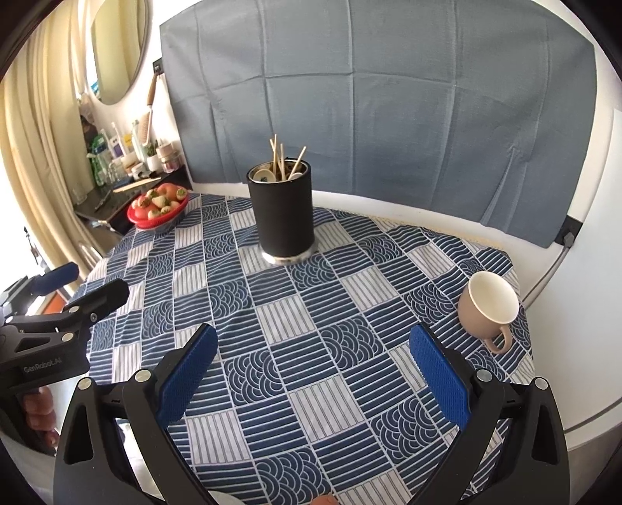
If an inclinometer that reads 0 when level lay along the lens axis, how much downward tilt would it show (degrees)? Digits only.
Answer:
43
